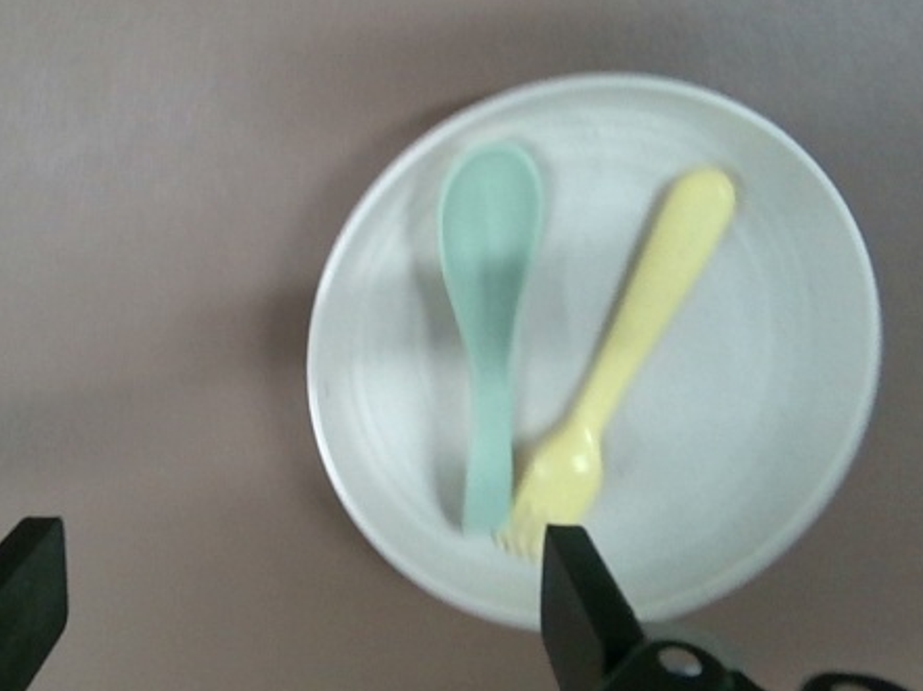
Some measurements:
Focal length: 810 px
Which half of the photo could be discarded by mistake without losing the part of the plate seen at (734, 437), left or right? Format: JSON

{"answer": "left"}

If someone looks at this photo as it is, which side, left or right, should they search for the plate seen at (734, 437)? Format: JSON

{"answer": "right"}

